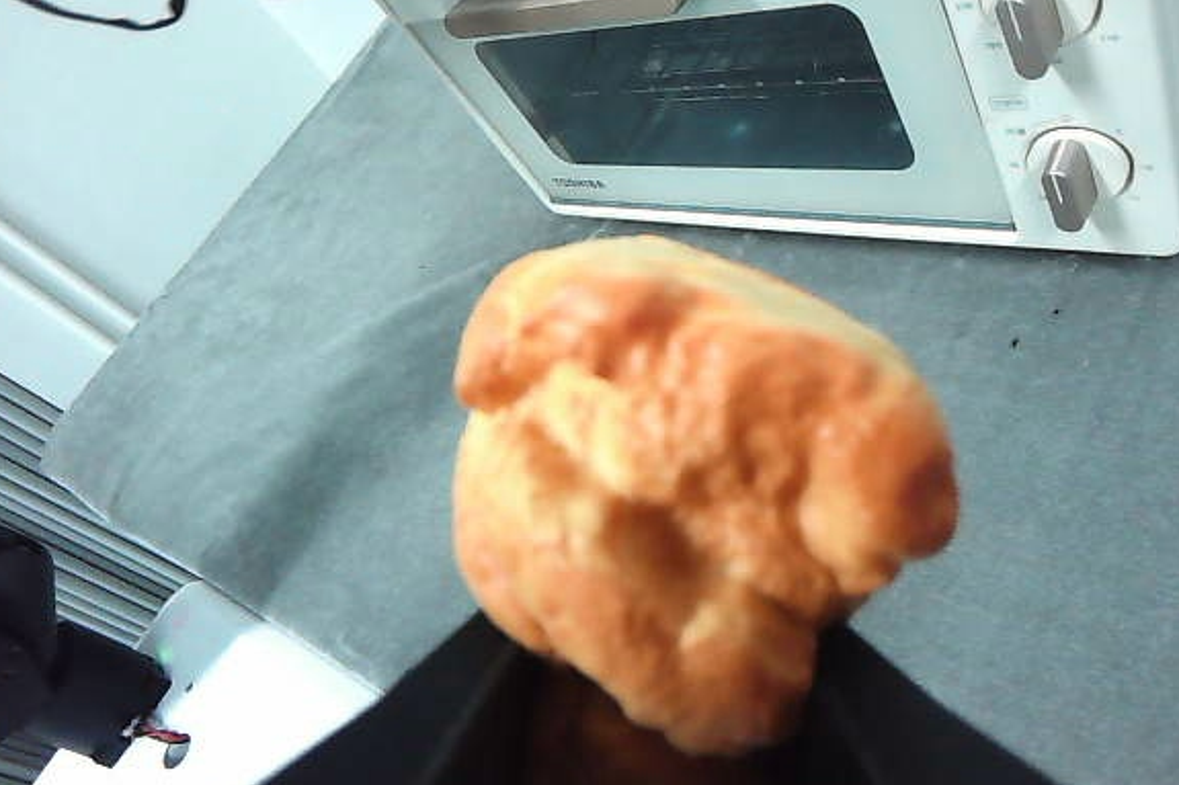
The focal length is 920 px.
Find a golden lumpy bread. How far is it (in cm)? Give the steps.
Pixel: (694, 499)
Endpoints: (467, 328), (857, 599)
Size in pixels = sqrt((857 - 467)^2 + (599 - 328)^2) = 475 px
Actual size: about 4.5 cm
Depth = focal length * actual size / size in pixels = 920 * 4.5 / 475 = 8.7 cm
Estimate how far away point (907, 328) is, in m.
0.435
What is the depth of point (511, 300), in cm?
8.9
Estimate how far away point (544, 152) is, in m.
0.545
